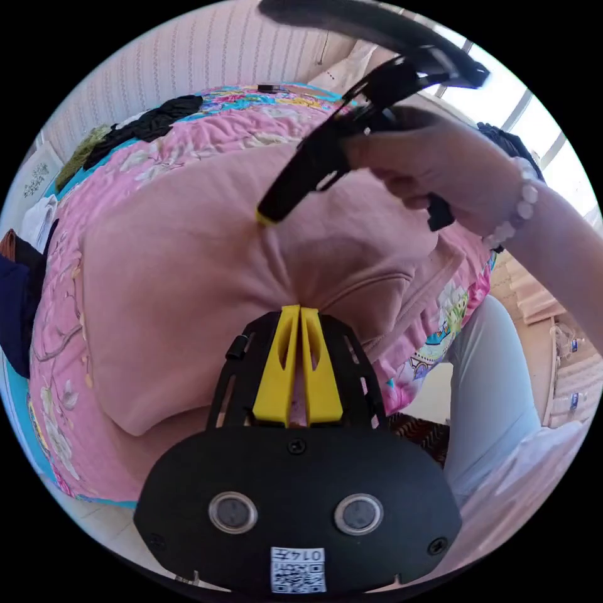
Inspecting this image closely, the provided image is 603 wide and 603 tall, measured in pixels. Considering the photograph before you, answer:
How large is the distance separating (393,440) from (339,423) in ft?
0.071

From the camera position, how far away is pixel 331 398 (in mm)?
66

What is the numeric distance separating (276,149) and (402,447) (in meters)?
0.359

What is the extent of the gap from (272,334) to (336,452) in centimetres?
6.6

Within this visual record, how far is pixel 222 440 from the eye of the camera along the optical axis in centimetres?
4.5

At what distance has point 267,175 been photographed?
18.7 cm

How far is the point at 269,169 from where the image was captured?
0.193m

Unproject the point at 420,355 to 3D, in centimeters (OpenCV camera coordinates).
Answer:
(15.3, 6.2, 19.7)

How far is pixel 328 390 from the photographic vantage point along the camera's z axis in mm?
69

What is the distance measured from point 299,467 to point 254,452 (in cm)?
1.5

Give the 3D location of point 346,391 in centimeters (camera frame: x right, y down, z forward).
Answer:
(1.8, 3.5, 6.9)

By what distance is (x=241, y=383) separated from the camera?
70mm

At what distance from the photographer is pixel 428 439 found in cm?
26.0

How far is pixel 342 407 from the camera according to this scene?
0.063m

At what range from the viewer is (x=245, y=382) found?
0.070 metres

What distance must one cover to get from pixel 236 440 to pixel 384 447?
0.049 m

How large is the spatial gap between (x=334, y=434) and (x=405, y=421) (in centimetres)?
47.6

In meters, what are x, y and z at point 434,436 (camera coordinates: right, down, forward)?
(0.284, 0.278, 0.256)
